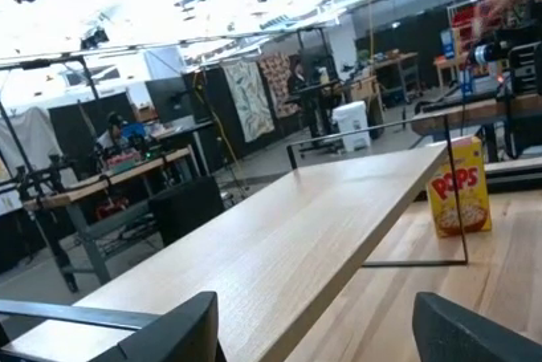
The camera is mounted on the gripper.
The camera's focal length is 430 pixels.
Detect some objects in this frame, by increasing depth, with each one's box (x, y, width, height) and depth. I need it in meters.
- yellow cereal box: [427, 137, 65, 100]; 0.557 m
- wooden workbench: [24, 149, 167, 62]; 3.094 m
- floral fabric: [224, 61, 50, 81]; 4.137 m
- floral fabric: [258, 53, 40, 65]; 4.307 m

